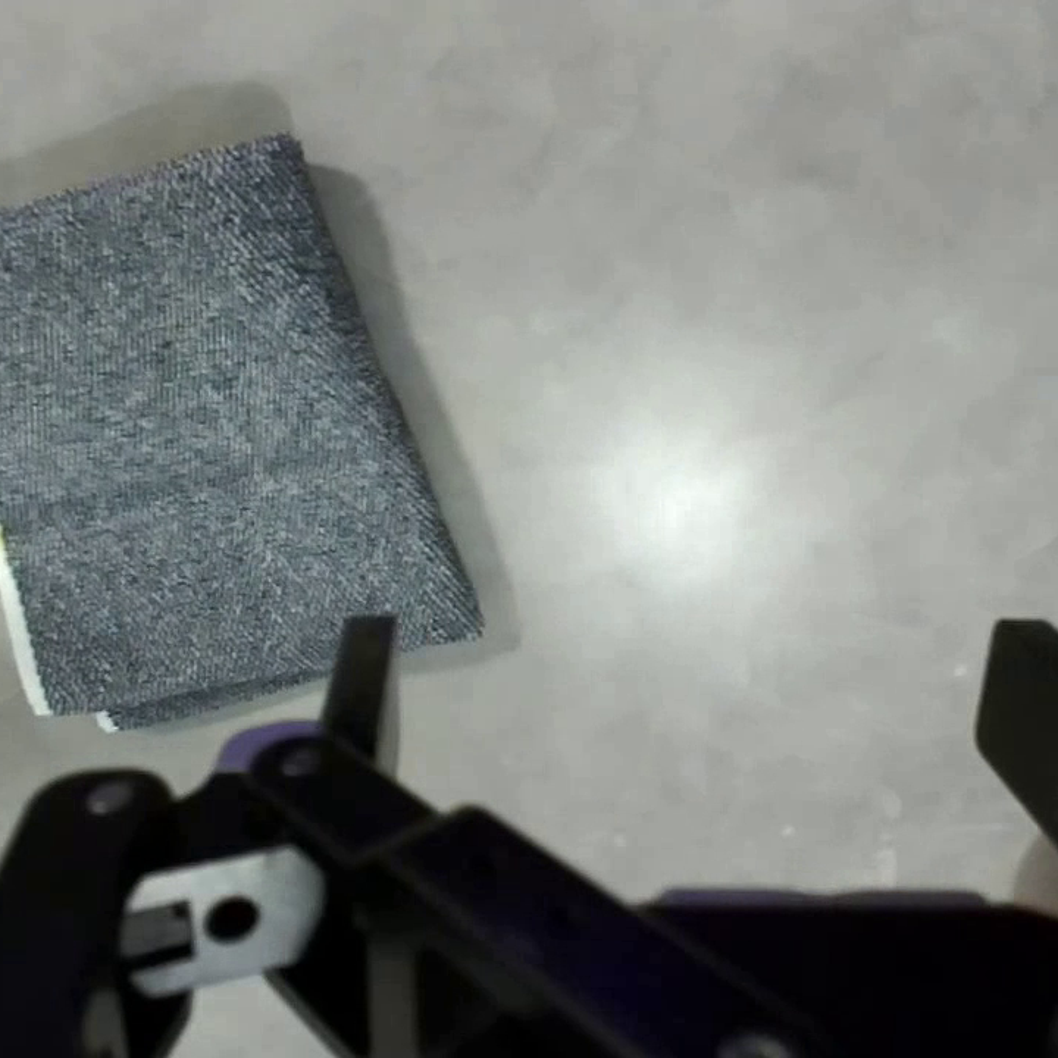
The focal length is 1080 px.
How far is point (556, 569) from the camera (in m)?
0.547
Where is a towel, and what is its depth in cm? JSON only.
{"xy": [159, 441], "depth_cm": 47.9}
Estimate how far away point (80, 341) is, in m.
0.458
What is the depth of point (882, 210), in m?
0.477
